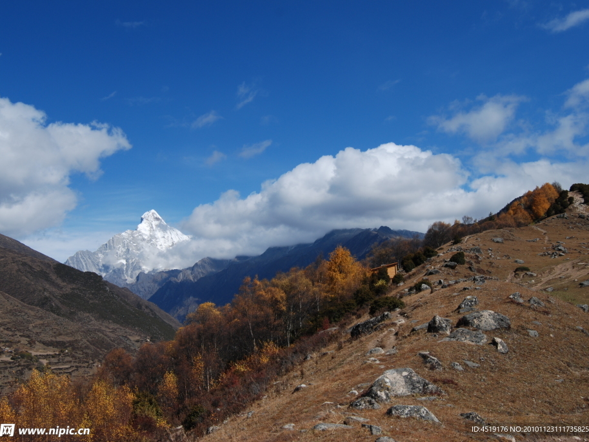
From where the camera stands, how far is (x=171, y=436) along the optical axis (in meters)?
35.5

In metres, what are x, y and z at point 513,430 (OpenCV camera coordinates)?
(7.81, 7.50, 12.75)

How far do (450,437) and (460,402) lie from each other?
375 centimetres

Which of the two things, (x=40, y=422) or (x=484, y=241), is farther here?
(x=484, y=241)

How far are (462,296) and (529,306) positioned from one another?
6427mm

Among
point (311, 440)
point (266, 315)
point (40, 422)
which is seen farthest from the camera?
point (266, 315)

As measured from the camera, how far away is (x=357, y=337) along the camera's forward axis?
31202mm

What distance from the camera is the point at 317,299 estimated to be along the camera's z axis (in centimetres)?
7221

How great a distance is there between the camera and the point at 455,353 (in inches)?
777

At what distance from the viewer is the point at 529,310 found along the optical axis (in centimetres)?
2462

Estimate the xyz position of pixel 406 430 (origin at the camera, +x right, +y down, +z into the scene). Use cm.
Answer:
(399, 754, 1270)

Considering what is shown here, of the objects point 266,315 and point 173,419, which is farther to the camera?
point 266,315

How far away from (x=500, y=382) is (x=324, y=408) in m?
8.66

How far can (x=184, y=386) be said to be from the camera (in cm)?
7269

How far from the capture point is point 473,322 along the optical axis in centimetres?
2308

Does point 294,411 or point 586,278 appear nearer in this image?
point 294,411

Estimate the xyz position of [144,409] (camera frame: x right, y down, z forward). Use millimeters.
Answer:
(-21640, 27278, 49954)

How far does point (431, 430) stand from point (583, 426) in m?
5.56

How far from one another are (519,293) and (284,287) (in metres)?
47.5

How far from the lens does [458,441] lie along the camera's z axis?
1185 centimetres

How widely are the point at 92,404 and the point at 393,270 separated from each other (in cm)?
6236

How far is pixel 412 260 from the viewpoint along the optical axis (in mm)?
77388

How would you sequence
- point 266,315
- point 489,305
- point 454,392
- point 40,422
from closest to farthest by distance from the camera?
point 454,392
point 489,305
point 40,422
point 266,315
